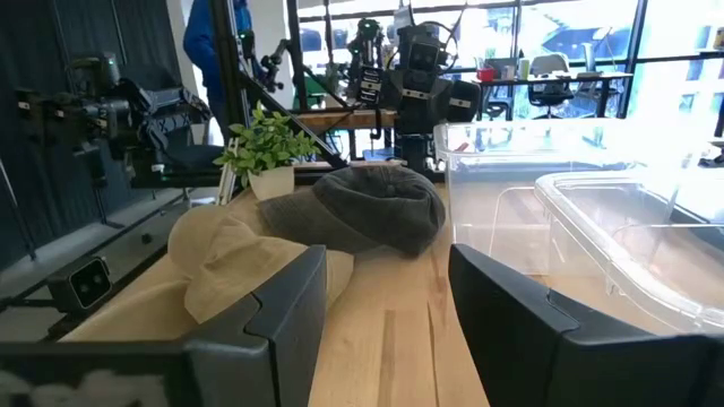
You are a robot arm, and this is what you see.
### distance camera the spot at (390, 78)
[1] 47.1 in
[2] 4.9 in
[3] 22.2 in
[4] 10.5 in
[3]

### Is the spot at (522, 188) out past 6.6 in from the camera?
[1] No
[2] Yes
[2]

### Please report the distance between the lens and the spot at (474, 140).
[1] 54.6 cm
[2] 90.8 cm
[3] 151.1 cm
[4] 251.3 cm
[1]

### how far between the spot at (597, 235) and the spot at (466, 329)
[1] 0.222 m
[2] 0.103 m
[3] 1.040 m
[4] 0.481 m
[1]

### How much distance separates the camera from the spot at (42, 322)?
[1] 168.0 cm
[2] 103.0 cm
[1]

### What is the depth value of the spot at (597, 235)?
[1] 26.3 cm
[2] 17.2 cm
[1]

